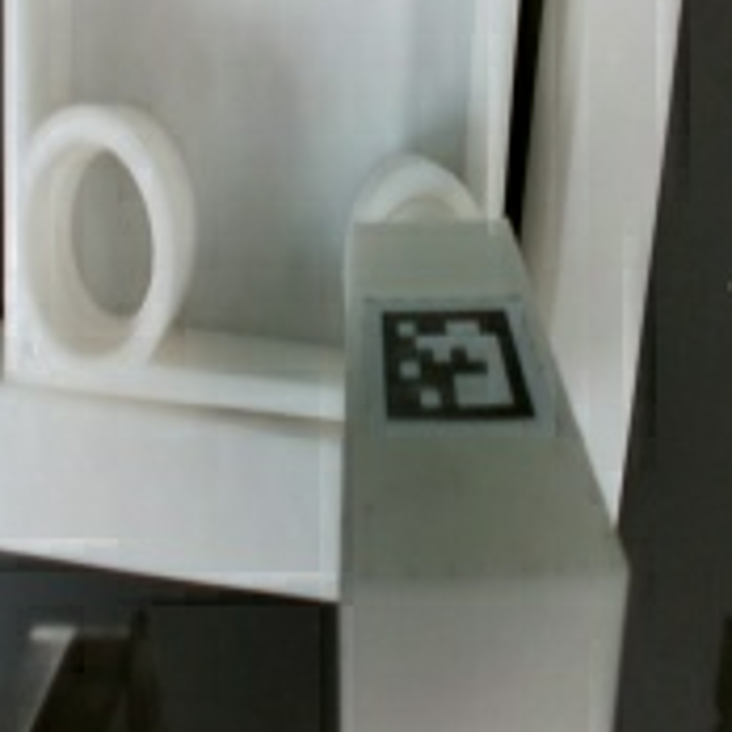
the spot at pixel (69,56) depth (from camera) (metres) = 0.149
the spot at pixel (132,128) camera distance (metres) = 0.136
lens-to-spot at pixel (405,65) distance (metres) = 0.162
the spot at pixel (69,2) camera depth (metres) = 0.148
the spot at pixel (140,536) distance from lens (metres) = 0.140
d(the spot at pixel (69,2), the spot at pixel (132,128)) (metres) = 0.028
